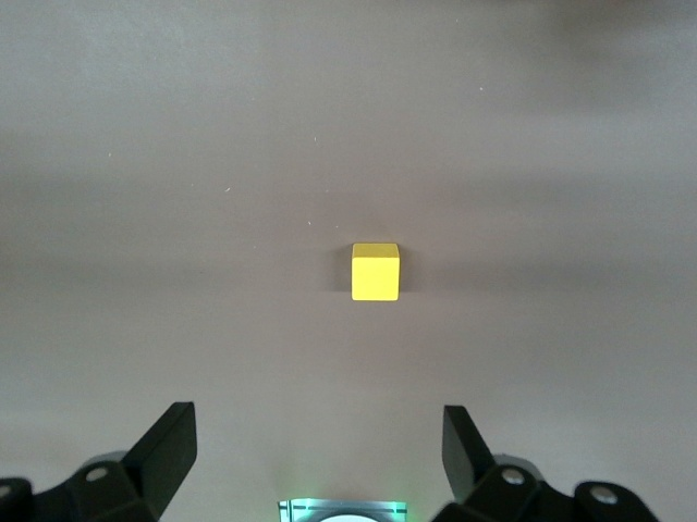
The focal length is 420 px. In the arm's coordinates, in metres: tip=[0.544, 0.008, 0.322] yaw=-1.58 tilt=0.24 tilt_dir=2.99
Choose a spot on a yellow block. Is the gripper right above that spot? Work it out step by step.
Yellow block: pixel (374, 260)
Where the gripper would land: (348, 216)
Offset right in the image ~ 0.027 m
Offset up in the image ~ -0.035 m
Image right, in the arm's axes = (cos(yaw), sin(yaw)) = (cos(-1.58), sin(-1.58)) = (-0.009, -1.000)
Image up, in the arm's axes = (-sin(yaw), cos(yaw)) = (1.000, -0.009)
Move = offset right * image right + offset up * image up = 0.027 * (-0.009, -1.000) + (-0.035) * (1.000, -0.009) = (-0.035, -0.027) m
New position = tip + move = (0.544, 0.008) + (-0.035, -0.027) = (0.509, -0.019) m
Length of the move = sqrt((-0.035)**2 + (-0.027)**2) = 0.044 m
Lined up (within 0.02 m)? 0.044 >= 0.02, so no
